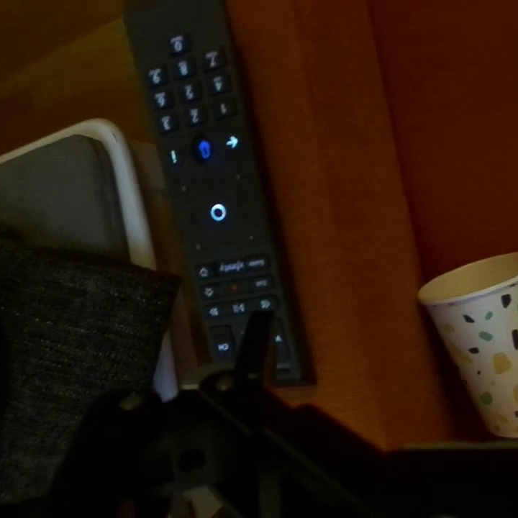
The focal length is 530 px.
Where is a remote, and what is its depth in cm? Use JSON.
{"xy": [216, 194], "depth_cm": 22.5}
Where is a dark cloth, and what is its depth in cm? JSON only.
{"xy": [37, 360], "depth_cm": 45.3}
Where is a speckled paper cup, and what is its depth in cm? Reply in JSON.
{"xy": [496, 344], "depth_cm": 34.3}
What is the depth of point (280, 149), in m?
0.239
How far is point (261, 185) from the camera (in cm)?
22.3
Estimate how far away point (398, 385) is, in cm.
29.1
